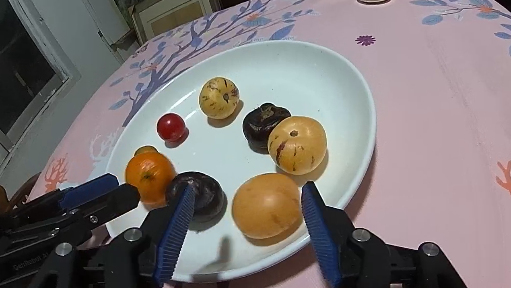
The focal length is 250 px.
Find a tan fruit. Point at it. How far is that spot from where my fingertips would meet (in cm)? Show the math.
Where the fingertips would meet: at (250, 193), depth: about 12.9 cm
Tan fruit: at (266, 204), depth: about 13.3 cm
Forward = object depth - fingertip depth = 13.3 - 12.9 = 0.4 cm
Right of the fingertips: about 0.9 cm
Down from the fingertips: about 0.8 cm
Distance = sqrt(forward^2 + right^2 + down^2) = sqrt(0.4^2 + 0.9^2 + 0.8^2) = 1.3 cm
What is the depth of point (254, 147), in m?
0.212
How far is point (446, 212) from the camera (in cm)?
11.3
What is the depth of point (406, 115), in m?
0.177
